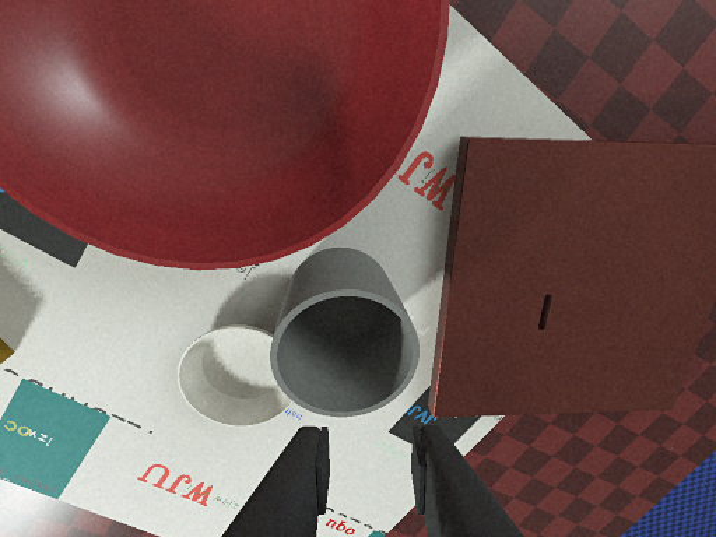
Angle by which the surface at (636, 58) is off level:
0°
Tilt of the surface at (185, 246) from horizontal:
64°
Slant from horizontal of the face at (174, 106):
0°
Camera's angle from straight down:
22°
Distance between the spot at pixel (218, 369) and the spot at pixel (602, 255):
22 centimeters
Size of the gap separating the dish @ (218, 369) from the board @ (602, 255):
8 centimeters
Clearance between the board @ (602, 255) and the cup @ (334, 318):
3 centimeters
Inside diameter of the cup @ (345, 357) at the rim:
6 centimeters
